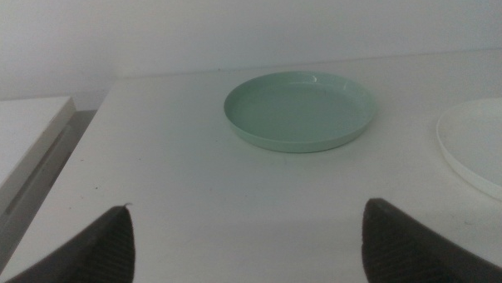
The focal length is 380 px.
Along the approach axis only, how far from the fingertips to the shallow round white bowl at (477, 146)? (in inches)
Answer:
9.8 in or so.
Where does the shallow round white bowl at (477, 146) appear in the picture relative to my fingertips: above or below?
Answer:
The shallow round white bowl at (477, 146) appears above the fingertips in the picture.
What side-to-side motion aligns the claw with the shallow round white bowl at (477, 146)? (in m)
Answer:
Maybe 0.242 m to the right.
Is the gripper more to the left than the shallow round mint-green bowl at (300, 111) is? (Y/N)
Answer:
Y
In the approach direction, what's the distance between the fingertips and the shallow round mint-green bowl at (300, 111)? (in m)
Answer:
0.358 m in the pointing direction.
